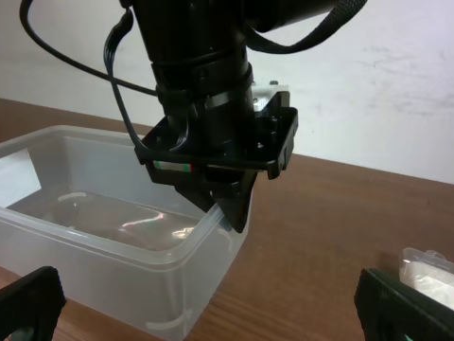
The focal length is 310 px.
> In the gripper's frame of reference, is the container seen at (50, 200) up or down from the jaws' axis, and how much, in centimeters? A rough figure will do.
Down 15 cm
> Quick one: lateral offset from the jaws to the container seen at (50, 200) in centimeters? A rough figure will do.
Left 22 cm
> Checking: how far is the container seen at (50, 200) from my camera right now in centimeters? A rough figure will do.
44 cm
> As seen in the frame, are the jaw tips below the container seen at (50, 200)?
Yes
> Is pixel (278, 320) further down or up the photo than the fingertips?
Down
